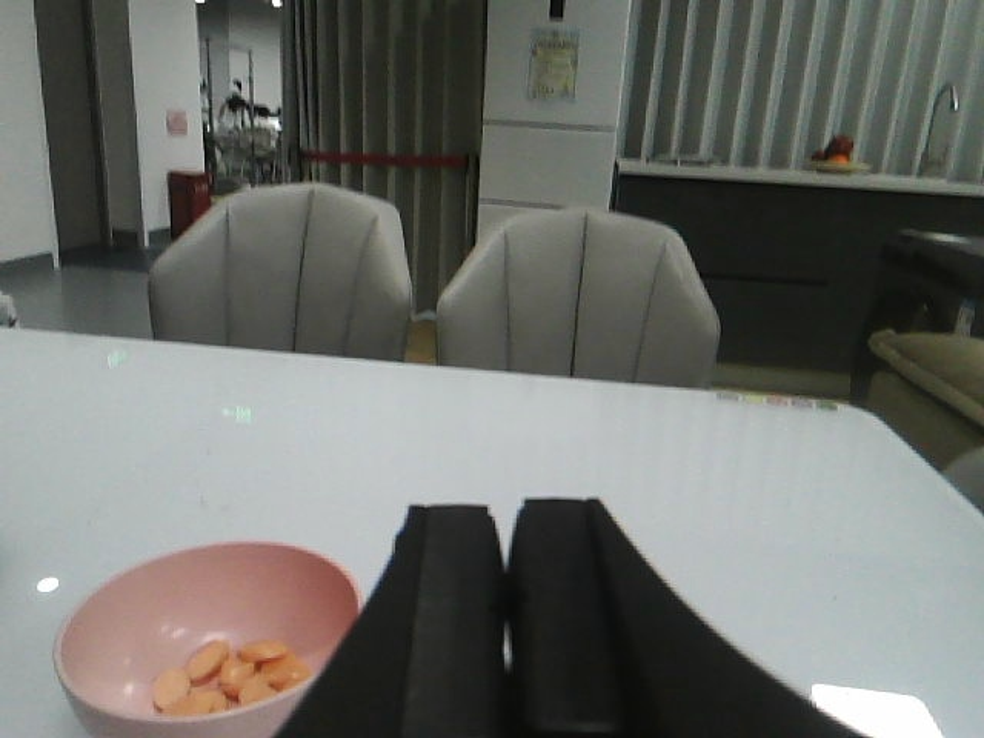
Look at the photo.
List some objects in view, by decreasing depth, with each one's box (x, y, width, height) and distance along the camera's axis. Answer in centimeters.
1. gray upholstered chair: [149, 183, 263, 177], 146.8 cm
2. beige cushion: [869, 329, 115, 98], 142.1 cm
3. gray upholstered chair: [437, 209, 283, 178], 138.5 cm
4. beige cushion: [864, 369, 120, 100], 137.9 cm
5. orange candy piece: [238, 640, 51, 23], 40.2 cm
6. orange candy piece: [184, 640, 47, 44], 40.0 cm
7. pink bowl: [54, 543, 304, 195], 39.5 cm
8. orange candy piece: [260, 652, 52, 38], 39.1 cm
9. orange candy piece: [218, 657, 37, 41], 39.0 cm
10. orange candy piece: [152, 669, 39, 41], 38.4 cm
11. orange candy piece: [238, 673, 40, 33], 37.9 cm

